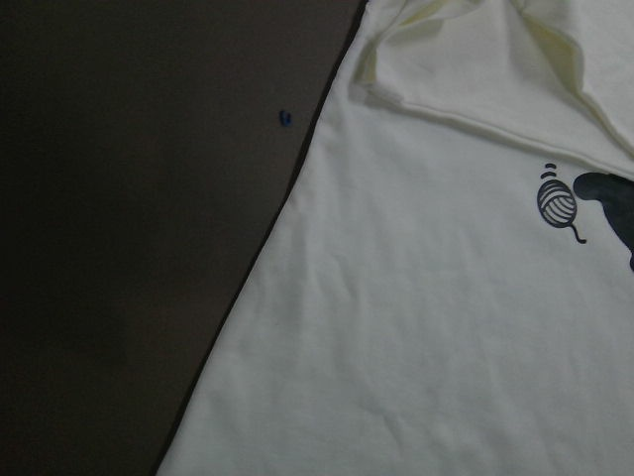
The depth of the spot at (503, 107) is 27.7cm.
Along the camera's viewing axis, the spot at (18, 232) is 19.4cm out.
A string stretched from the spot at (457, 142) to the spot at (18, 232) would measure 22.6cm.
